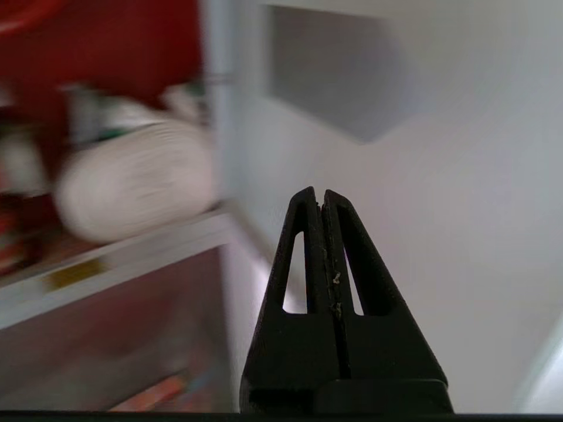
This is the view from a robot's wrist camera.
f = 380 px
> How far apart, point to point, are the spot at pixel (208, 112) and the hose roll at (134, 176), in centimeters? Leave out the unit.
19.0
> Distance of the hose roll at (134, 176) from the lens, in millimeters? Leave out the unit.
693
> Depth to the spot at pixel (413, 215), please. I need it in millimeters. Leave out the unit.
359
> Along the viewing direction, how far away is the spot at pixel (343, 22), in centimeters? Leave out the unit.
37.8
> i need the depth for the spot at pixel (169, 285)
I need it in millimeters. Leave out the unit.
793
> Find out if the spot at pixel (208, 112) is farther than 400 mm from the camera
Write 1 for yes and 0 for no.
1
